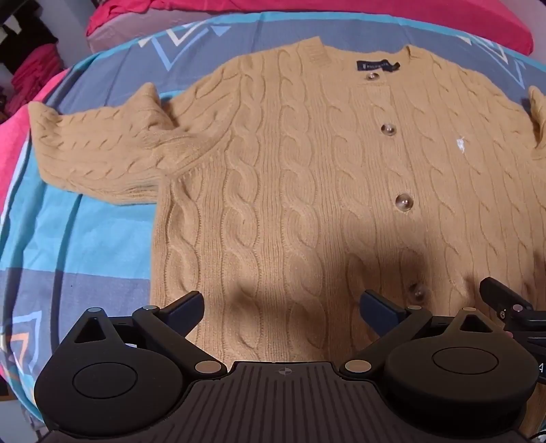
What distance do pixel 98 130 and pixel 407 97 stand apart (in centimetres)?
44.3

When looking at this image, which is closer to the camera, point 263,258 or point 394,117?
point 263,258

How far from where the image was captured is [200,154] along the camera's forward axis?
0.251 m

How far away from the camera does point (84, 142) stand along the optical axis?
0.297m

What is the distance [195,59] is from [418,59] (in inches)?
13.07

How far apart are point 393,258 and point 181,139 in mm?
242

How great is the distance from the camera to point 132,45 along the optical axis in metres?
0.336

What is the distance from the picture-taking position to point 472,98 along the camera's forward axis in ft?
0.784

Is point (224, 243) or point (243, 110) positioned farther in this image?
point (243, 110)

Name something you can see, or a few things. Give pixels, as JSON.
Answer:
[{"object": "tan cable-knit cardigan", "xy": [306, 177]}]

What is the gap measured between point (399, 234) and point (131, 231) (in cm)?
28.3

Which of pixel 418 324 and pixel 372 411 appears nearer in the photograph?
pixel 372 411

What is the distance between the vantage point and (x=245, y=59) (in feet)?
0.919

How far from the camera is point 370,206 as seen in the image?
0.231 meters

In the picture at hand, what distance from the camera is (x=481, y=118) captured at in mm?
230

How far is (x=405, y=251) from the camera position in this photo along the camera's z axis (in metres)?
0.208

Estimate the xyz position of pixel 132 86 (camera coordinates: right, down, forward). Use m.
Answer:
(-0.244, -0.237, 0.314)

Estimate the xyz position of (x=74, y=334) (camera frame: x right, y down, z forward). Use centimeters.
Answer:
(-7.5, 3.8, 6.3)
